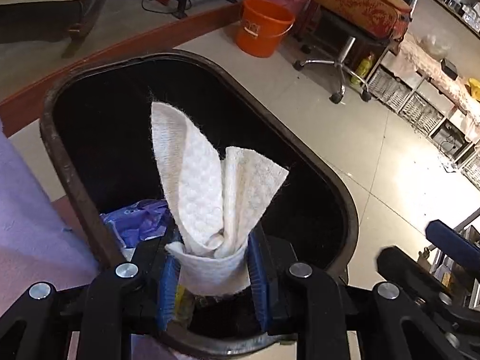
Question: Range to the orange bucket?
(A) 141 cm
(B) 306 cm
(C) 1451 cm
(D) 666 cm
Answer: A

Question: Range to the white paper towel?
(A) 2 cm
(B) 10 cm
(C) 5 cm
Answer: B

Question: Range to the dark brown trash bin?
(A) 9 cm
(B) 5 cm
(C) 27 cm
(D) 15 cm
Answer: C

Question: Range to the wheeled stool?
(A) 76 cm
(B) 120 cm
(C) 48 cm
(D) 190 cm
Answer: B

